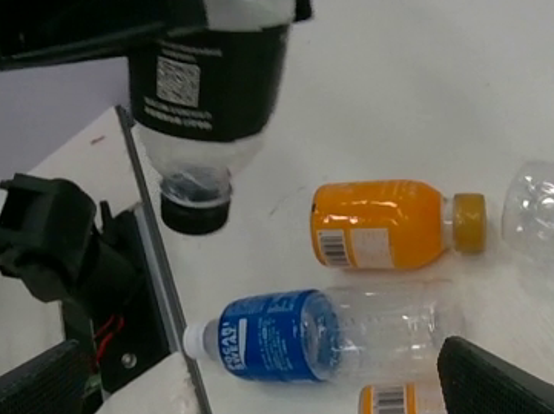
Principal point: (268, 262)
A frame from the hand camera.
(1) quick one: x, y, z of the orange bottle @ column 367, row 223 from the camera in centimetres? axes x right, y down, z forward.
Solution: [6.7, -2.7, 40.8]
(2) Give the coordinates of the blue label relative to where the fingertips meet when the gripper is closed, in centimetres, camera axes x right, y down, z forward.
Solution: [-0.3, 3.3, 25.6]
